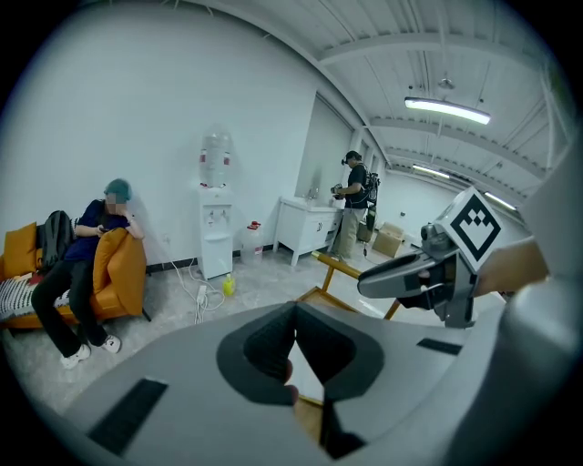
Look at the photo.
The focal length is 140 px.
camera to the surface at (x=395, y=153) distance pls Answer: about 3.2 meters
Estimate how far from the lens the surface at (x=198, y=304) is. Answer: about 0.9 meters
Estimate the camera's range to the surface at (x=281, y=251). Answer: about 2.1 meters
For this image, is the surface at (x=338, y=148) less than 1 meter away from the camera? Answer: nope
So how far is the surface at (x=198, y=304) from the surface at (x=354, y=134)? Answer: about 3.9 meters
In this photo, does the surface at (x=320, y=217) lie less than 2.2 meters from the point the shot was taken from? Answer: yep
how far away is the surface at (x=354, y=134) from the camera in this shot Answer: about 2.5 meters
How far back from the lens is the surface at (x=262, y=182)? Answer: about 1.5 meters
